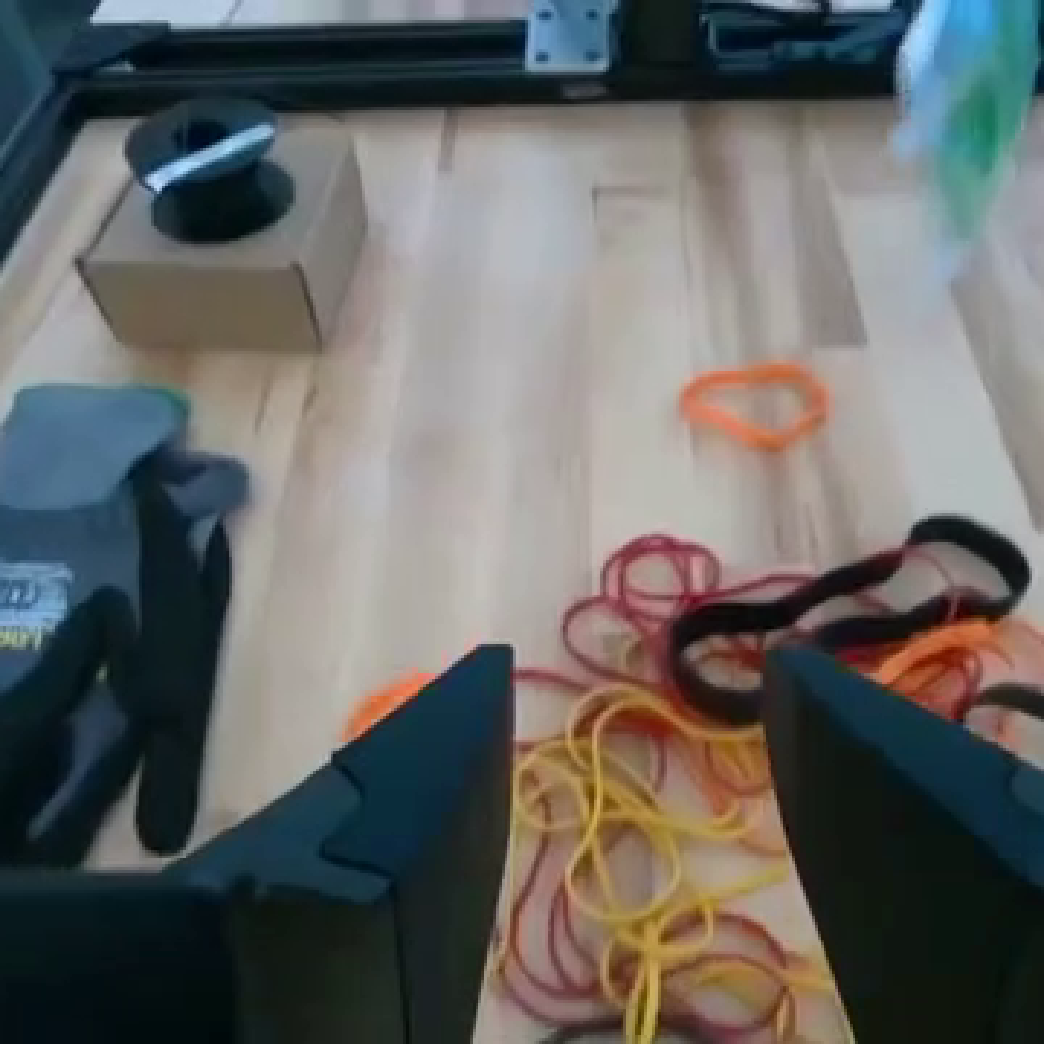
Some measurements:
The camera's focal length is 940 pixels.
Input: What translation vector, in centimetres, points from the camera to the tape roll? Axes: x right, y forward, z up.
Output: -15.4, 40.0, 15.3
